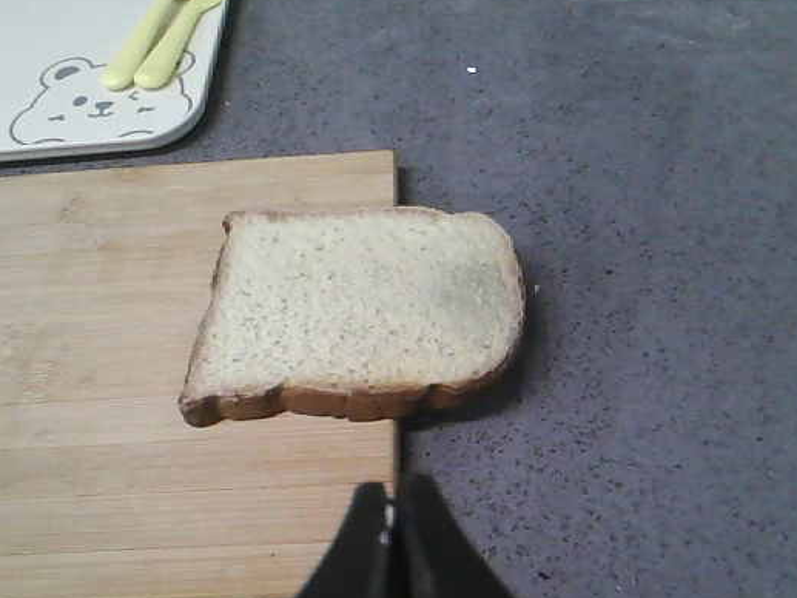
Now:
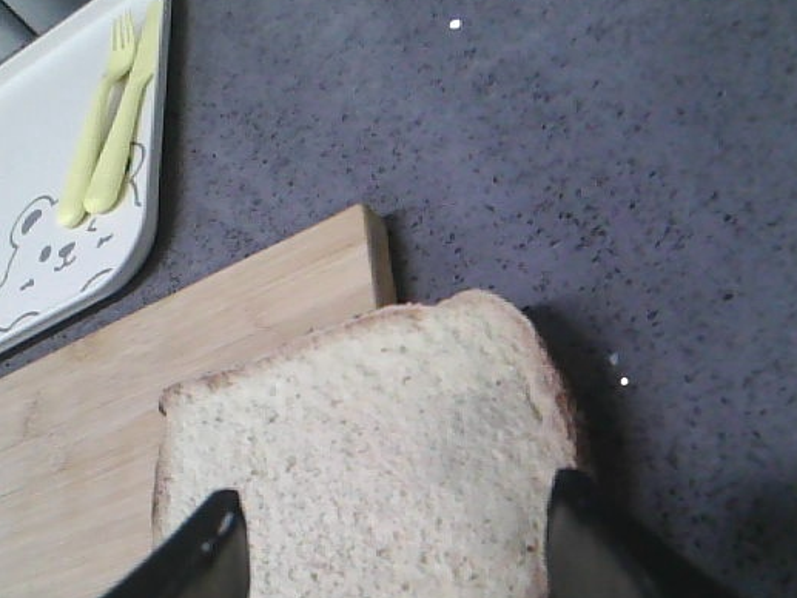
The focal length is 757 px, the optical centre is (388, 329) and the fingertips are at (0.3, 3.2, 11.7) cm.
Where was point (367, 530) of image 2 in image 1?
[384, 320]
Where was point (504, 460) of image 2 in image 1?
[480, 302]
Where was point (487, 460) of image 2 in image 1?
[470, 300]
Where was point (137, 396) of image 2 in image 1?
[182, 218]
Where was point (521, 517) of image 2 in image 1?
[485, 330]
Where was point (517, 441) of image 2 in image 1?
[490, 295]
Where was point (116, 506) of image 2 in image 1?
[154, 283]
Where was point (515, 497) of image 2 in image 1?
[483, 321]
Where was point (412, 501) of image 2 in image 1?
[417, 311]
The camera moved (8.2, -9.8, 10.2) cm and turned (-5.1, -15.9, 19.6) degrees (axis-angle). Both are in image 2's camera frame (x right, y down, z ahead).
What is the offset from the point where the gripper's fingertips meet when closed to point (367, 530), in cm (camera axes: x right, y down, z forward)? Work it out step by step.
In image 1: (384, 320)
Lens distortion: small
Corrected for the turn = (384, 320) rotated by (5.1, 15.9, -19.6) degrees = (581, 217)
Disparity in y = 217 - 530 = -313 px
Pixels from centre = 217 - 329 = -112 px
Depth = (focal length × move down - pixels from centre × move ahead) / disparity = (757 × (-9.8) - (-112) × 10.2) / (-313) = (-7418.6 - (-1142.4)) / (-313) = -6276.2 / (-313) = 20.1 cm
Right of the camera = (x - centre x) × depth / focal length = (367 - 388) × 20.1 / 757 = -0.6 cm
Down from the camera = (y - centre y) × depth / focal length = (530 - 329) × 20.1 / 757 = 5.3 cm
Offset = (right, down, depth) - fingertips = (-0.6, 5.3, 20.1) - (0.3, 3.2, 11.7) = (-0.9, 2.1, 8.4) cm
Between the fingers? no
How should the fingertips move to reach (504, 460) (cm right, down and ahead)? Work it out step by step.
In image 1: (480, 302)
Lens distortion: small
Corrected for the turn = (480, 302) rotated by (5.1, 15.9, -19.6) degrees = (676, 161)
Disparity in y = 161 - 460 = -299 px
Pixels from centre = 161 - 329 = -168 px
Depth = (focal length × move down - pixels from centre × move ahead) / disparity = (757 × (-9.8) - (-168) × 10.2) / (-299) = (-7418.6 - (-1713.6)) / (-299) = -5705 / (-299) = 19.1 cm
Right of the camera = (x - centre x) × depth / focal length = (504 - 388) × 19.1 / 757 = 2.9 cm
Down from the camera = (y - centre y) × depth / focal length = (460 - 329) × 19.1 / 757 = 3.3 cm
Offset = (right, down, depth) - fingertips = (2.9, 3.3, 19.1) - (0.3, 3.2, 11.7) = (2.6, 0.1, 7.4) cm
Between the fingers? no
